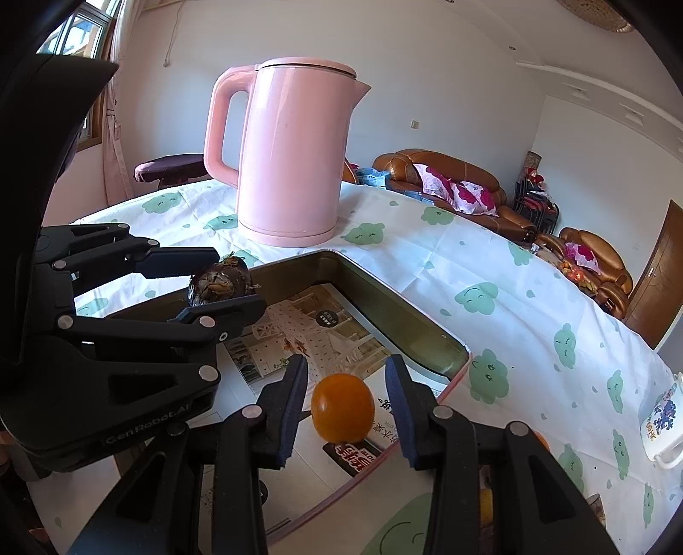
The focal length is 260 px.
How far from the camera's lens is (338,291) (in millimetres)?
237

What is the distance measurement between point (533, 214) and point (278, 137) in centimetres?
392.1

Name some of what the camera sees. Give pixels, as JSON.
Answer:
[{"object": "orange", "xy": [342, 408]}]

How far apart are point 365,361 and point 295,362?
93 mm

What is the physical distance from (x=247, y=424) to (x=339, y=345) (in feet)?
0.433

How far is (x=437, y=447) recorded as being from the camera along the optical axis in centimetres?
6.2

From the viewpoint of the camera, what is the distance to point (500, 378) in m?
0.195

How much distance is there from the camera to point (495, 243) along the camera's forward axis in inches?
12.44

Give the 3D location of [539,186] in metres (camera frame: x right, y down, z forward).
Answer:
(2.980, -1.647, 2.930)

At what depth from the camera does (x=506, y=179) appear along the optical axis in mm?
3237

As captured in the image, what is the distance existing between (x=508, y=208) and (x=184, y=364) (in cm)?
367.0

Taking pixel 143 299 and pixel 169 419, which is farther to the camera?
pixel 143 299

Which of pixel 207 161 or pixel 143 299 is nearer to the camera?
pixel 143 299

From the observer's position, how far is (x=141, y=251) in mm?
110

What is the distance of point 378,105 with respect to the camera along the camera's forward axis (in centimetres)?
206.5

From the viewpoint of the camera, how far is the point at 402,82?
196.1cm

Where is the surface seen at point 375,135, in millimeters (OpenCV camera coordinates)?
(312, -1592, 2269)

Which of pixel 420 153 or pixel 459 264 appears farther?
pixel 420 153
